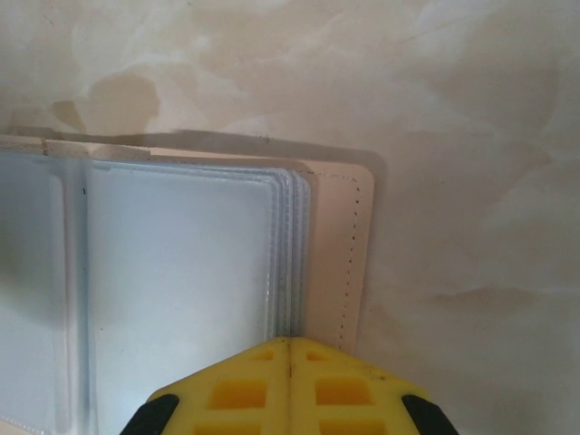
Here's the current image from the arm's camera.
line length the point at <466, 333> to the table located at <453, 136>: 4.6 centimeters
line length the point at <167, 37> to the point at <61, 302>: 8.7 centimeters
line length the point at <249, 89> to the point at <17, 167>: 8.0 centimeters
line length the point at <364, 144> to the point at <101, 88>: 8.0 centimeters
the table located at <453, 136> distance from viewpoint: 7.9 centimeters
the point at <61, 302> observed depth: 11.3 centimeters
